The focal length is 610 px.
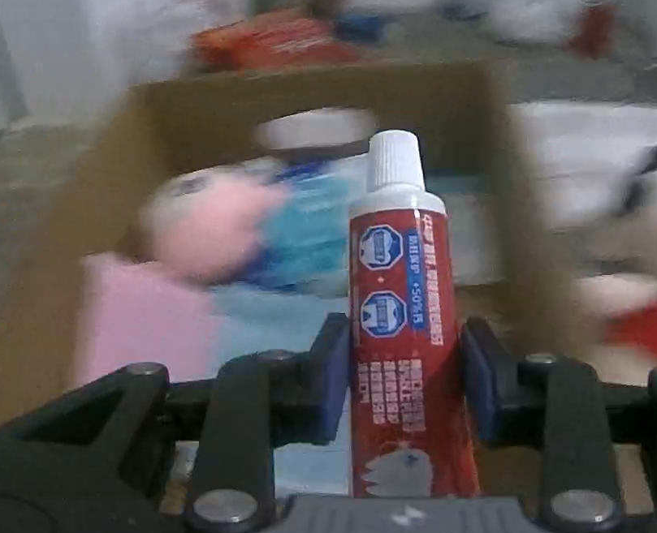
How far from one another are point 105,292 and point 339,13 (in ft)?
4.715

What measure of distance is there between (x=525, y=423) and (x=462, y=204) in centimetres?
34.9

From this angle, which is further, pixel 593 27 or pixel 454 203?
pixel 593 27

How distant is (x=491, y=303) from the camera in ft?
1.194

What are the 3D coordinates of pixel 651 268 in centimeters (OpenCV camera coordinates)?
(17.3, 0.5, 29.3)

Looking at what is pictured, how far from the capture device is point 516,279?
1.098ft

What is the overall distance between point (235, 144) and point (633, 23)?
1.535 metres

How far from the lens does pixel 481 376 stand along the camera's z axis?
0.106 meters

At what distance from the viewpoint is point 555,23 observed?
1440 millimetres

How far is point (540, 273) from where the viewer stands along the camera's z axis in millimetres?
287

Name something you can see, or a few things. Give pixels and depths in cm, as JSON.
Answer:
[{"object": "white cap", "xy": [395, 161], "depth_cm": 15.6}, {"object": "folded pink cloth", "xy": [145, 325], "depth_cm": 34.0}, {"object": "open brown cardboard box", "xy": [515, 155], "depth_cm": 34.3}]

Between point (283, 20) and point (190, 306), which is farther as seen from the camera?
point (283, 20)

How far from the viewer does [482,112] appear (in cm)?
42.2

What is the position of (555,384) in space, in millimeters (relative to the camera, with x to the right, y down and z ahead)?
(35, 19, 88)

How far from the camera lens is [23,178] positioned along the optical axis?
1.191 meters

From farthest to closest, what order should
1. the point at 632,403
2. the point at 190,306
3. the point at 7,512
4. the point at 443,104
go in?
the point at 443,104
the point at 190,306
the point at 632,403
the point at 7,512

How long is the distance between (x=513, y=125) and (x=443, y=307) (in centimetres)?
25.0

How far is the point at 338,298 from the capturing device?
1.225ft
